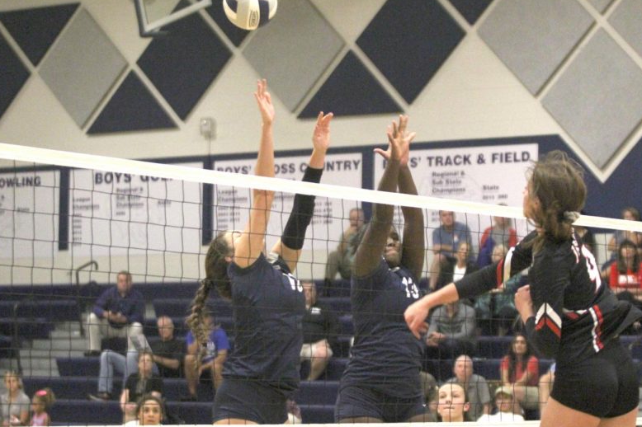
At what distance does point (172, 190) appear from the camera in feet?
56.3

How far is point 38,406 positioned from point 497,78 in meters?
8.25

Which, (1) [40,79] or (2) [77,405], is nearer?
(2) [77,405]

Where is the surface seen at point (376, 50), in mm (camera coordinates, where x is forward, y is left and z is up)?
(16740, -889, 2601)

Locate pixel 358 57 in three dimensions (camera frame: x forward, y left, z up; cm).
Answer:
(1687, -60, 251)

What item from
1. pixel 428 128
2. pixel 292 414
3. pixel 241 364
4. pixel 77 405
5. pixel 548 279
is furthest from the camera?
pixel 428 128

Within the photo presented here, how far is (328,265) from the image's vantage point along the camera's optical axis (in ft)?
46.4

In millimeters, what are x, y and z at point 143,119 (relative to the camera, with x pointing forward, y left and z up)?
(18247, 3070, 1639)

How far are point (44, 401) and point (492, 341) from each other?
201 inches

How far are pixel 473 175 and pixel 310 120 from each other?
2.91 metres

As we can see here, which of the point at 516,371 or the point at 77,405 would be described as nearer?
the point at 516,371

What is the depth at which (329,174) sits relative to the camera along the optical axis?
55.2 feet

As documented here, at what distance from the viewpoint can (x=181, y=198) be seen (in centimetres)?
1683

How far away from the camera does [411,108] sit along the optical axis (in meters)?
16.5

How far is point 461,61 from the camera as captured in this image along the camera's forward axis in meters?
16.2

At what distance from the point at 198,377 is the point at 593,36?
761 cm

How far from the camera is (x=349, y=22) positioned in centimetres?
1696

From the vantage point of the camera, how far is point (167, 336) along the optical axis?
1295 cm

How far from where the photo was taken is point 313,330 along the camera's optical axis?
12.5 metres

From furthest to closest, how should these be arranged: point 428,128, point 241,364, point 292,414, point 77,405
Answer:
point 428,128
point 77,405
point 292,414
point 241,364

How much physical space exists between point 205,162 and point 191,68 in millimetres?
1658

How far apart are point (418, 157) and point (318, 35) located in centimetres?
266
